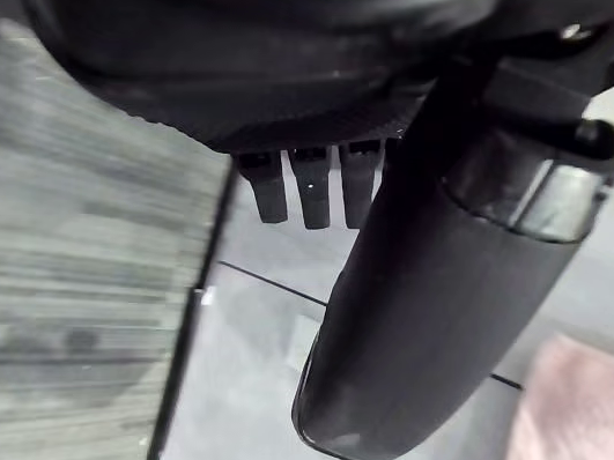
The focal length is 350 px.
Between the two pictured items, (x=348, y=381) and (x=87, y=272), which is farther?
(x=87, y=272)

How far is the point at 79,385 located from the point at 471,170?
89.5cm

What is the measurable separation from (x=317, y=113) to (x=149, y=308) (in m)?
0.833

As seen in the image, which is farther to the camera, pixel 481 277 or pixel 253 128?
pixel 253 128

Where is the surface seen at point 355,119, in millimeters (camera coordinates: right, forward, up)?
(10, 72, 22)

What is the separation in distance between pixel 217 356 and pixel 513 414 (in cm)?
57.9

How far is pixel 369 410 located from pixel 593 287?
0.354 metres

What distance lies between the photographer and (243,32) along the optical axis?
0.170ft

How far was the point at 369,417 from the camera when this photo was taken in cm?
7.6

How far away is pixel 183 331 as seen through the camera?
2.833ft

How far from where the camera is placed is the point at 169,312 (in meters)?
0.837

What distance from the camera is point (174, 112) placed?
7.0cm

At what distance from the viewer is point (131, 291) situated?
77.5 centimetres

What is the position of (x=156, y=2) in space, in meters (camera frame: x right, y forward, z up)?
(-0.019, 0.051, 0.030)

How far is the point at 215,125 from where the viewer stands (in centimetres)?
7.5

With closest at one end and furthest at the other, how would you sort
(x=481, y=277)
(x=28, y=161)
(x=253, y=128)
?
(x=481, y=277) < (x=253, y=128) < (x=28, y=161)

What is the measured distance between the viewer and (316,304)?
585 millimetres
